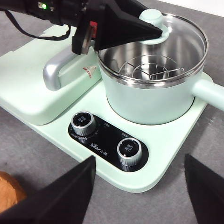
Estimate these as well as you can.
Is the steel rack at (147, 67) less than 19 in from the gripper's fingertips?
Yep.
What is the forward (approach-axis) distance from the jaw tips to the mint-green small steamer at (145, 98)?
Around 6.3 in.
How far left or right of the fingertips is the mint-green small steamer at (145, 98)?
0.3 in to the right.
